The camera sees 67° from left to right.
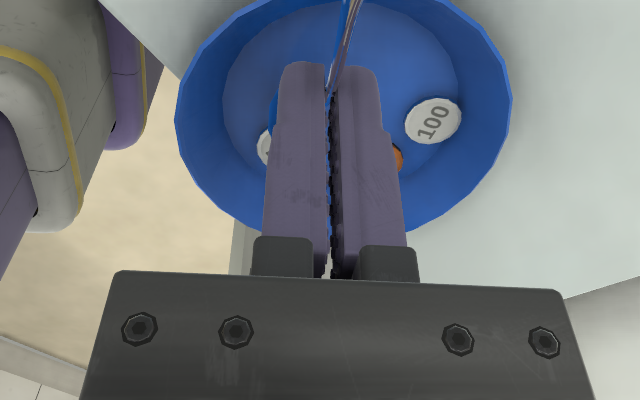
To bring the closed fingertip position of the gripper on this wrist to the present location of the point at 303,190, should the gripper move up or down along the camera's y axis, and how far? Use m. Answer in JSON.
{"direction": "down", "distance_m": 0.028}

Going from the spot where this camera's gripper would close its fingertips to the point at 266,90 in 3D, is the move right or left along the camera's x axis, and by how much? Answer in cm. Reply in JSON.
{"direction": "left", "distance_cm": 2.2}

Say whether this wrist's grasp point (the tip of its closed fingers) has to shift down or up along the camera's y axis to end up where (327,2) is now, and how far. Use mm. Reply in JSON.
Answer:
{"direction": "up", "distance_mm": 34}

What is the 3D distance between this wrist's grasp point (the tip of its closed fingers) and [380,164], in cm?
3.6

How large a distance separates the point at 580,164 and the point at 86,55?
44.4 cm

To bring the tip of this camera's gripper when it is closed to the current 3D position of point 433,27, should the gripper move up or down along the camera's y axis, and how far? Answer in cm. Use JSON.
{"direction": "up", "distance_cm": 2.7}

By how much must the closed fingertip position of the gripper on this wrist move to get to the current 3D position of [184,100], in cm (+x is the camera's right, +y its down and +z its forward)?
(-4.7, -0.3, 3.2)

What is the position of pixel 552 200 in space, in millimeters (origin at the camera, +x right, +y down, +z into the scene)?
(112, 0, 231)

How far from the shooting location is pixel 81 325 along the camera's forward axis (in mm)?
1962

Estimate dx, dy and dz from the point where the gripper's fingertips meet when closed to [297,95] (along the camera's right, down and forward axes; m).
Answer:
(-0.007, 0.005, -0.016)

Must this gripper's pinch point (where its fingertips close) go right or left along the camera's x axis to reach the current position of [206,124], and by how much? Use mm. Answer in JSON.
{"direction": "left", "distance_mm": 44}

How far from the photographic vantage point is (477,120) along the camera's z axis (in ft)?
0.591

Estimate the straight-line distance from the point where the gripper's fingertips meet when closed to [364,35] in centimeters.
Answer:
4.6

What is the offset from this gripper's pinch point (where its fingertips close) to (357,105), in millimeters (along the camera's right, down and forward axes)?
(7, 8, -16)

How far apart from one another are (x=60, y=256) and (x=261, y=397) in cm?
179.8

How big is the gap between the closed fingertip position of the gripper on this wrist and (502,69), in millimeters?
64

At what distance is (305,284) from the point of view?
2.81 inches

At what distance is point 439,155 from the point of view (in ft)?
0.659

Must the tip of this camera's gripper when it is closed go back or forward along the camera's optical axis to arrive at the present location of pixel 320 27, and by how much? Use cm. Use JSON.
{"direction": "forward", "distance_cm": 3.3}

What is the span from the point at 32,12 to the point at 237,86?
0.355m
